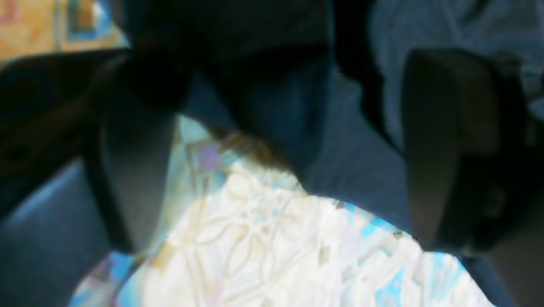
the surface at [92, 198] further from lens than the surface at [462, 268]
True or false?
false

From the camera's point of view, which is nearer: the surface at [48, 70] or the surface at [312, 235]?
surface at [48, 70]

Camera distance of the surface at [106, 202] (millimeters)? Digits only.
82

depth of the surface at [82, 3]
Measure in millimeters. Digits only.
99

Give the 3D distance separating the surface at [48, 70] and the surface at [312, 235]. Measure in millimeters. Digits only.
111

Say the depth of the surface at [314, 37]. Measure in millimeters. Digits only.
137

